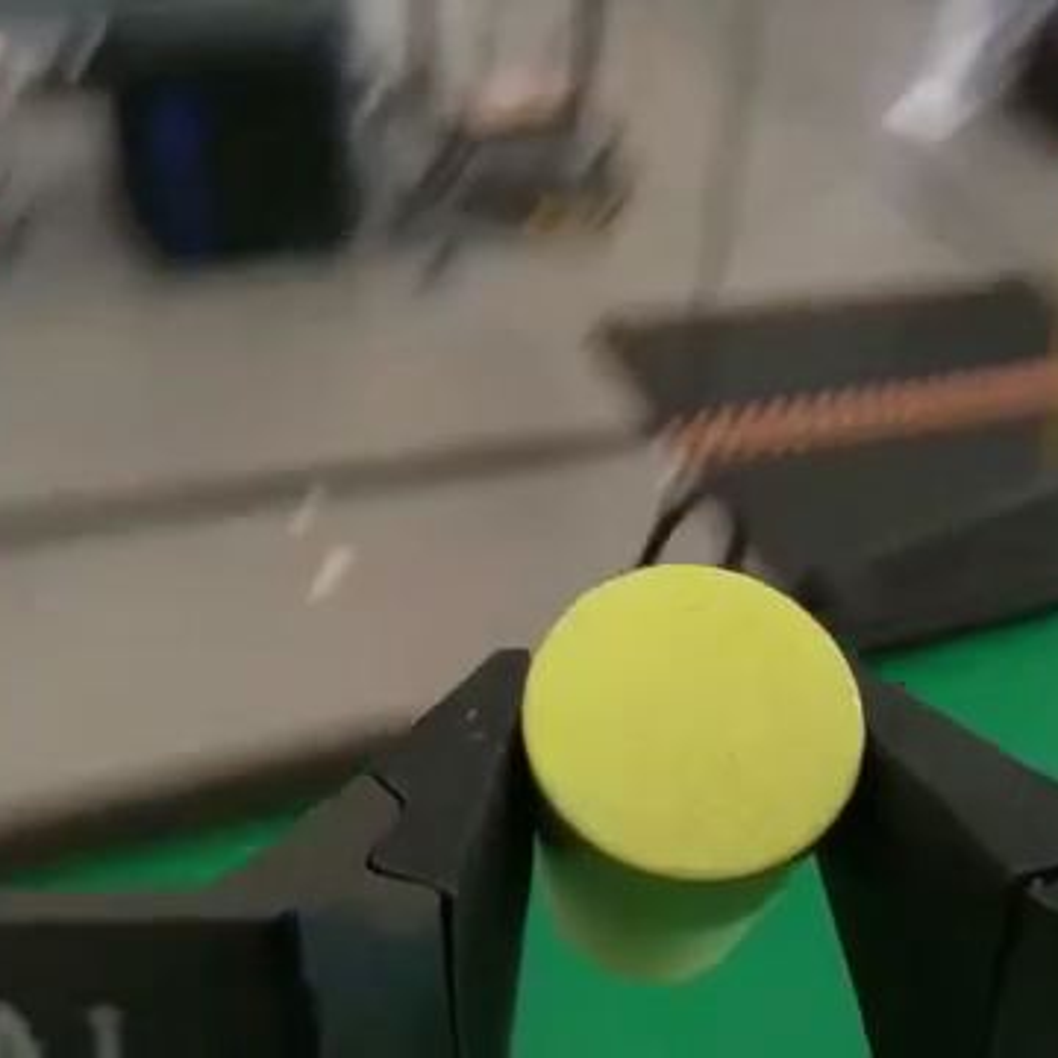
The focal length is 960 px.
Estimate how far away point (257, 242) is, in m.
2.19
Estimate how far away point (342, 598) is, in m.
1.51
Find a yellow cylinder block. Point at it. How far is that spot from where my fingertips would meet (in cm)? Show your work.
Where the fingertips would meet: at (672, 704), depth ≈ 11.0 cm
Yellow cylinder block: at (686, 733), depth ≈ 8.0 cm
Forward = object depth - fingertip depth = 8.0 - 11.0 = -3.0 cm
Right of the fingertips ≈ -0.1 cm
Down from the fingertips ≈ -0.3 cm
Total distance = √(forward² + right² + down²) = √((-3.0)² + (-0.1)² + (-0.3)²) = 3.0 cm
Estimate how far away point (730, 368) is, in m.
2.00
